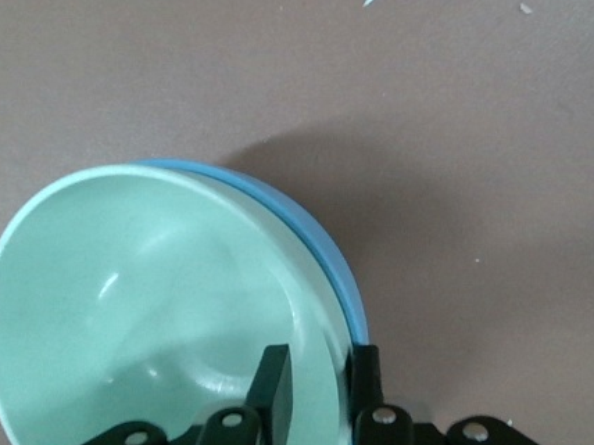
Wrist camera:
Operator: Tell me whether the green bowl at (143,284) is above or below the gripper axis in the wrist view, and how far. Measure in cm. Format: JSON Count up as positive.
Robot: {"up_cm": 1.4}
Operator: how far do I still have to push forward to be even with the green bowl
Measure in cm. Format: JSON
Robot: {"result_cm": 4.6}
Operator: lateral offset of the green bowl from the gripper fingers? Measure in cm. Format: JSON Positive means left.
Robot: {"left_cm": 7.1}
